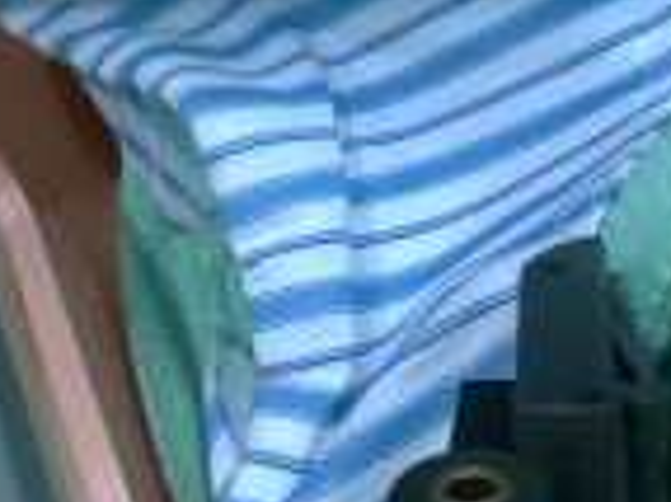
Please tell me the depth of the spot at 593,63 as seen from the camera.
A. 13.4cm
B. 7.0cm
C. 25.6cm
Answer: A.
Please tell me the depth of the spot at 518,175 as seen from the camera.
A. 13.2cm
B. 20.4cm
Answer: A.
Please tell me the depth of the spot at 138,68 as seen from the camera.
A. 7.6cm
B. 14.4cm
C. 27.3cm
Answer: B.
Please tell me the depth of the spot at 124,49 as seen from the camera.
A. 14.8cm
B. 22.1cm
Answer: A.
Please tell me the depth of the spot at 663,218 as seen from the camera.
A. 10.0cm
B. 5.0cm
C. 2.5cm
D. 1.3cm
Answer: A.
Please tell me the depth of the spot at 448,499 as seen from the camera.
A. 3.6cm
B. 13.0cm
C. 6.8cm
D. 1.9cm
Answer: C.
